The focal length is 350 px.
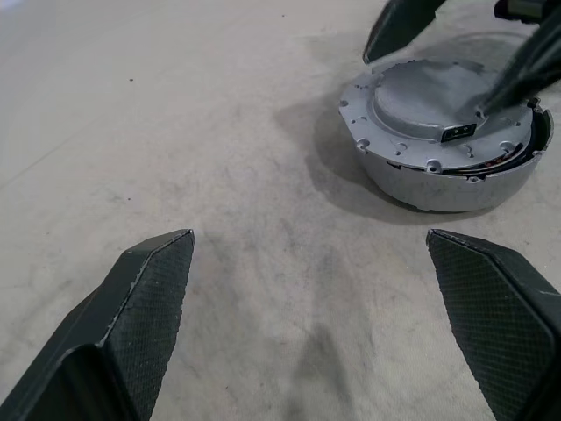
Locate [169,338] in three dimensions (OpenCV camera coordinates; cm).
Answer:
(-2.7, 3.1, 8.2)

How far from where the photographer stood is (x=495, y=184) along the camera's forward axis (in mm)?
156

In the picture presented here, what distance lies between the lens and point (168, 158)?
242mm

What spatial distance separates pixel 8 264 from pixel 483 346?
0.811 ft

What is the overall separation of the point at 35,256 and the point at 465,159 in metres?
0.24

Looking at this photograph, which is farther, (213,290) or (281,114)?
(281,114)

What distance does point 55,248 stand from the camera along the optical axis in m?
0.21

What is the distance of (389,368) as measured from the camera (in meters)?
0.14

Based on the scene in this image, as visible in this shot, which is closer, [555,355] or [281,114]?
[555,355]

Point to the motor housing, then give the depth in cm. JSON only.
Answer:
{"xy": [457, 175], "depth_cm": 15.5}

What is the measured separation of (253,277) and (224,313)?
0.073ft

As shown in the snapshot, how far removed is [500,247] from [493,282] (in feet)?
0.04

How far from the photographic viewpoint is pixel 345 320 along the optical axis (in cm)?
15.1

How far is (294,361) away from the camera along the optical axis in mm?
144

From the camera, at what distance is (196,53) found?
337mm

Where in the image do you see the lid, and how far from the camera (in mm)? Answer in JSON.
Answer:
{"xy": [436, 98], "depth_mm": 175}

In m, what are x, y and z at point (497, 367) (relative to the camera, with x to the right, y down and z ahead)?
(0.045, 0.032, 0.070)

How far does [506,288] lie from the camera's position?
0.223 feet

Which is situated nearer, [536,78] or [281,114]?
[536,78]
